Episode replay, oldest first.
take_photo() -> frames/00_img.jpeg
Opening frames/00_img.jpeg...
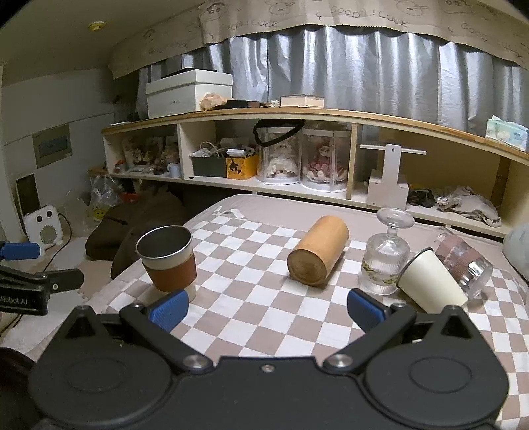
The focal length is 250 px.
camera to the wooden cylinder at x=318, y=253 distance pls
34.8 centimetres
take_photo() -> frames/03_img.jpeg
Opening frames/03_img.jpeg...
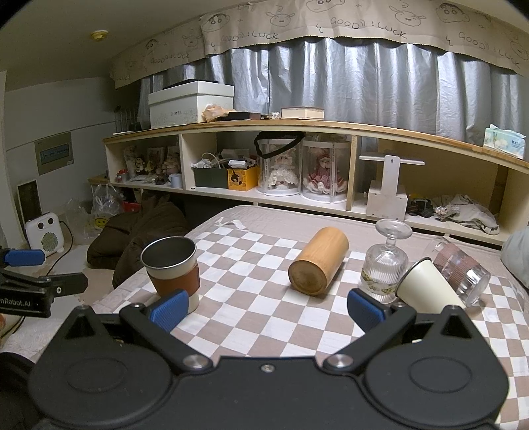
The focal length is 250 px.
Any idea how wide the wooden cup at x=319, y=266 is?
6.7 centimetres
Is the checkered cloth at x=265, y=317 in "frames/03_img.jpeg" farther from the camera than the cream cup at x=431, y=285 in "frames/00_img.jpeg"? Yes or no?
yes
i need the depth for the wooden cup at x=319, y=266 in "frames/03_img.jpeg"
35.4 centimetres
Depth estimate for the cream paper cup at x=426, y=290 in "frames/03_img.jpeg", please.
29.3 centimetres
